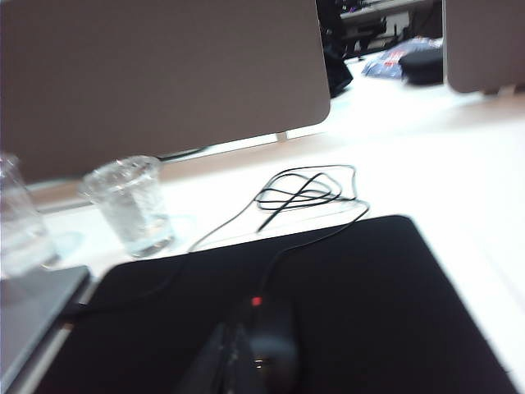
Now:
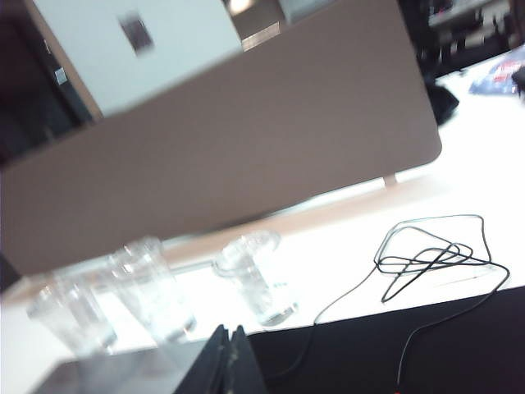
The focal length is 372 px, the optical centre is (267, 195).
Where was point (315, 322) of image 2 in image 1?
[189, 251]
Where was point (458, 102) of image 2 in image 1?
[351, 78]
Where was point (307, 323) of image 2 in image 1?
[181, 252]
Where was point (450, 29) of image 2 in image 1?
[357, 28]
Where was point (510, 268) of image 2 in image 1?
[371, 204]
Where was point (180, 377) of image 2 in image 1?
[29, 303]
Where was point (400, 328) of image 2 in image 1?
[268, 251]
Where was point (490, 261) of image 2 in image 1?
[355, 198]
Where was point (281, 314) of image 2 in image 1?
[156, 246]
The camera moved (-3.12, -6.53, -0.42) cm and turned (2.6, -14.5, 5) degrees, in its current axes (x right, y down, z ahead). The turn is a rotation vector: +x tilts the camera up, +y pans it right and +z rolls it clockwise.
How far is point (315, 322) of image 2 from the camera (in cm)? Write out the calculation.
Match in image 1: (189, 251)
Lens distortion: small
Corrected for the turn = (189, 251) rotated by (-2.6, 14.5, -5) degrees = (290, 270)
Shift in y = 270 - 322 = -52 px
Pixels from centre = 270 - 195 = 75 px
Depth = (focal length · move down - pixels from centre · move ahead) / shift = (372 · (-6.53) - 75 · (-0.42)) / (-52) = (-2429.16 - (-31.5)) / (-52) = -2397.66 / (-52) = 46.1 cm
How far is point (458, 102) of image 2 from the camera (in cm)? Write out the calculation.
Match in image 1: (351, 78)
Lens distortion: small
Corrected for the turn = (351, 78) rotated by (-2.6, 14.5, -5) degrees = (445, 75)
Shift in y = 75 - 102 = -27 px
Pixels from centre = 75 - 195 = -120 px
Depth = (focal length · move down - pixels from centre · move ahead) / shift = (372 · (-6.53) - (-120) · (-0.42)) / (-27) = (-2429.16 - 50.4) / (-27) = -2479.56 / (-27) = 91.8 cm
